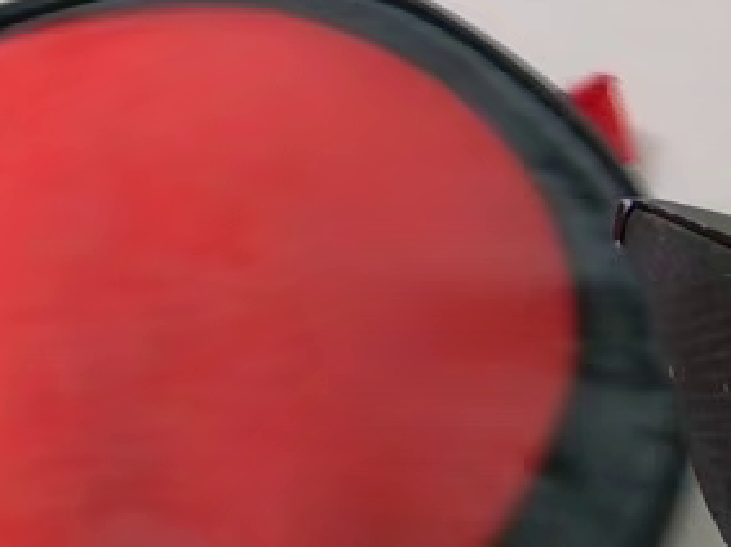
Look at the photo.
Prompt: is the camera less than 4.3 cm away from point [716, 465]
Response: No

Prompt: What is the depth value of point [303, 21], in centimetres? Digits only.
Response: 23.0

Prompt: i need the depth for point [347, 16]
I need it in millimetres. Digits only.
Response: 232

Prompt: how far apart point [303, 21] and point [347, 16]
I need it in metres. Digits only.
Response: 0.010

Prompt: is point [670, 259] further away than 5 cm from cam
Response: Yes

